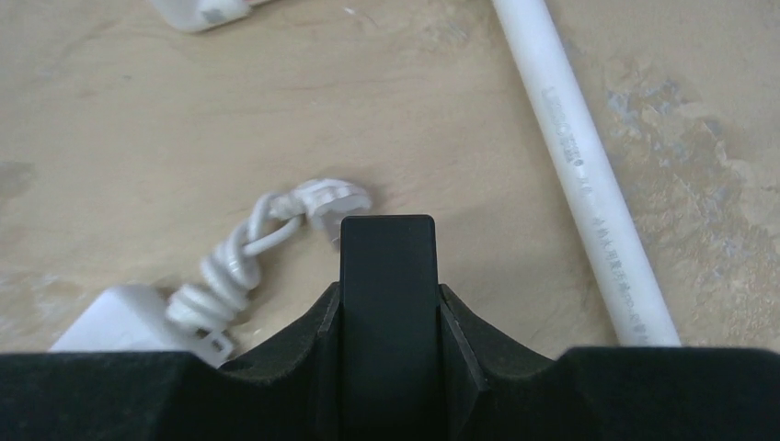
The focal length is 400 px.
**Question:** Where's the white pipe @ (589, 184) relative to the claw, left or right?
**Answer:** right

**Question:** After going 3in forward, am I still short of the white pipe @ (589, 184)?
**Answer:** no

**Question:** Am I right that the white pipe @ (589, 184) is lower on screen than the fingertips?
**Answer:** no

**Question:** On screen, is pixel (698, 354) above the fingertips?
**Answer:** no

